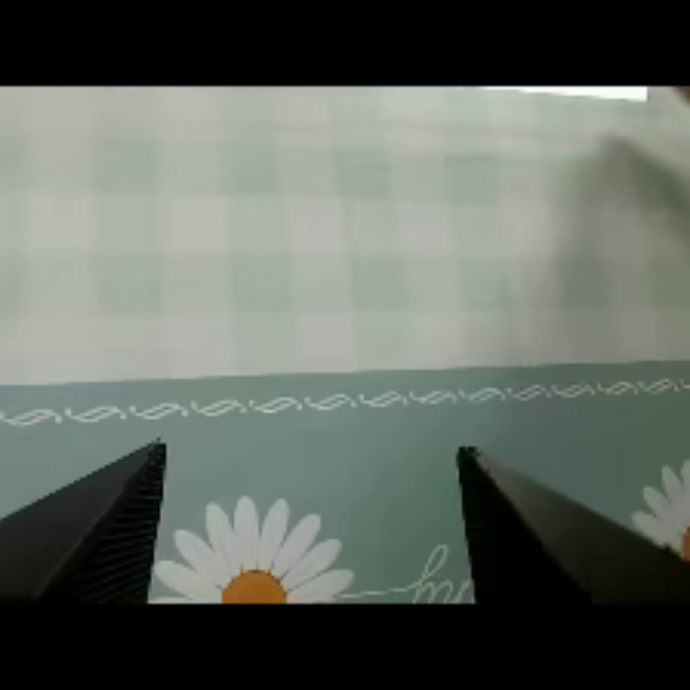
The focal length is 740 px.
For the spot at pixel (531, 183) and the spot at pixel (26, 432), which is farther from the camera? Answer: The spot at pixel (531, 183).
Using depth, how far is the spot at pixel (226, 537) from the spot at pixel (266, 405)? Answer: Around 8.0 centimetres.
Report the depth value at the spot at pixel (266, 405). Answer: Around 44.3 centimetres.
